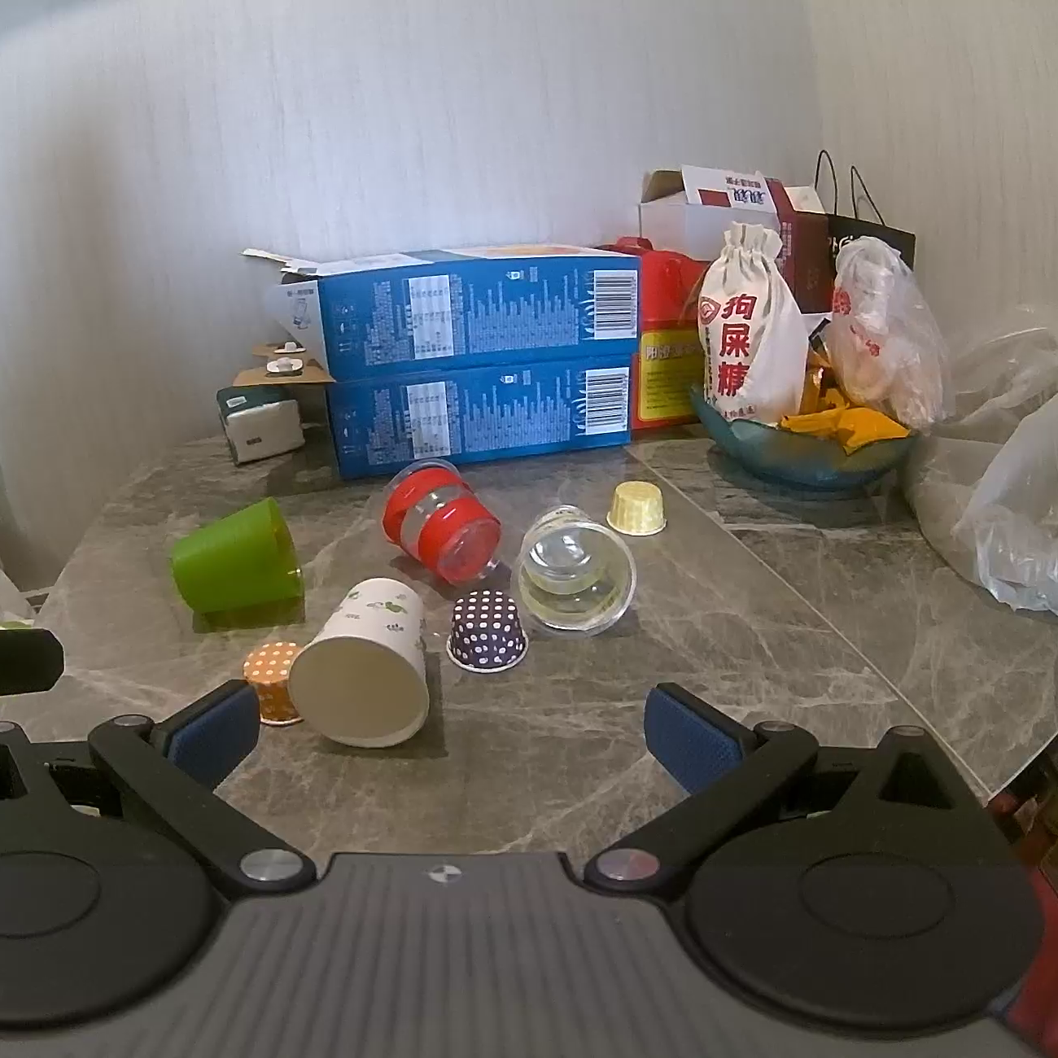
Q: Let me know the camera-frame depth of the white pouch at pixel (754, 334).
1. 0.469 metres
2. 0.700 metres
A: 1. 0.469 metres
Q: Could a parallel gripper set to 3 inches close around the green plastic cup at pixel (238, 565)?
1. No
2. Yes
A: 2. Yes
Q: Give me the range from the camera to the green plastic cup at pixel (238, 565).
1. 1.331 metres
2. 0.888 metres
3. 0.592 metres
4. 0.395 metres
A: 4. 0.395 metres
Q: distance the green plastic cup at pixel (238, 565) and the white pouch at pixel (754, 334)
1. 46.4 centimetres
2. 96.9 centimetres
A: 1. 46.4 centimetres
